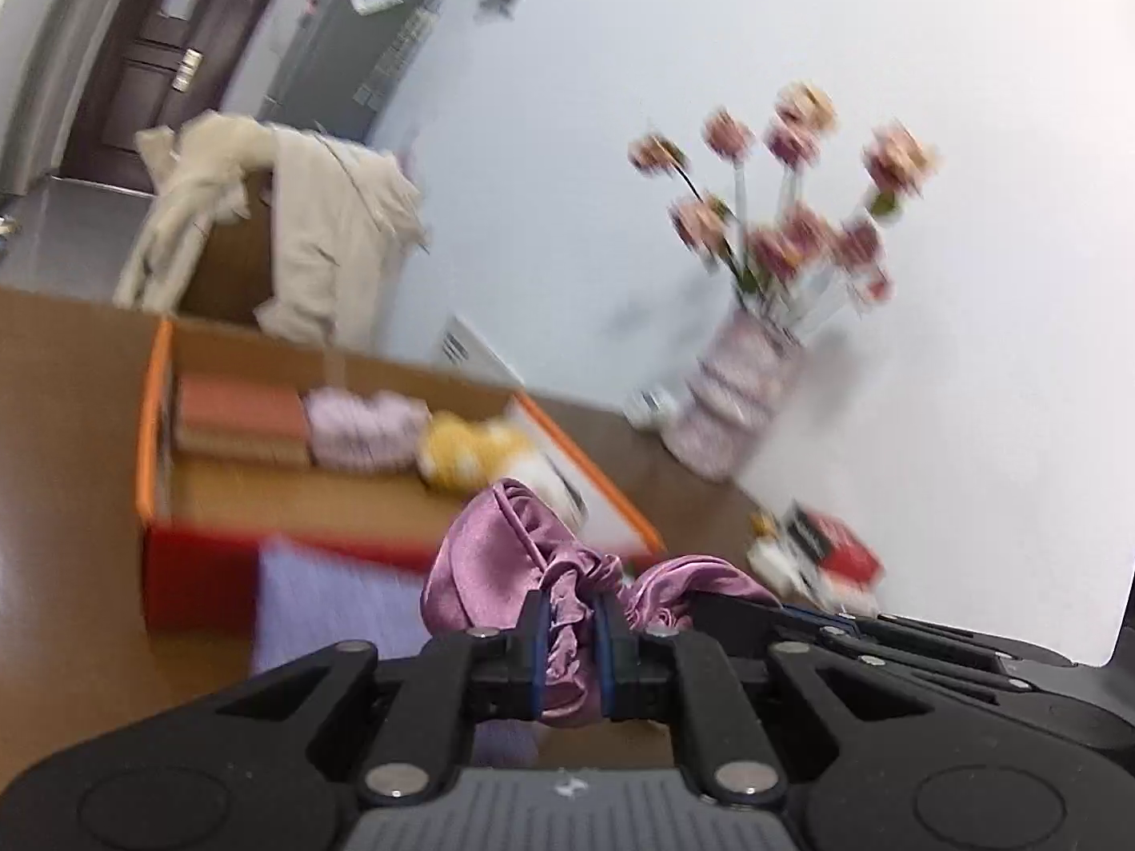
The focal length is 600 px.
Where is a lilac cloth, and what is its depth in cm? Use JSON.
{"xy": [507, 547], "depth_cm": 15.9}
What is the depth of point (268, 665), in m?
0.206
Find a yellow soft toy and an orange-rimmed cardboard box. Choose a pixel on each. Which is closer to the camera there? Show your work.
Yellow soft toy: at (463, 457), depth ~ 44.3 cm
Orange-rimmed cardboard box: at (258, 507), depth ~ 33.2 cm
Comparison: 33.2 < 44.3
Answer: orange-rimmed cardboard box
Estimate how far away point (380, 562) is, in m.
0.266
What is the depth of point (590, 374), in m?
1.159
